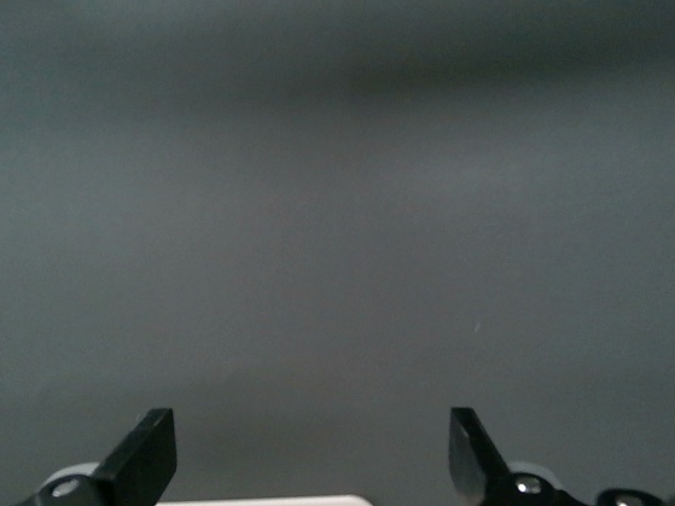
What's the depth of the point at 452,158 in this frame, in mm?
497

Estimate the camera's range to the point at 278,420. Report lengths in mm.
506

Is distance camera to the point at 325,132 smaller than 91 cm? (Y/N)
Y

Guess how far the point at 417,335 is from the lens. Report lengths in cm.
50.1

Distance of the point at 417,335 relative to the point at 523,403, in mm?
137

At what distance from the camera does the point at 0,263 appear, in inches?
20.2

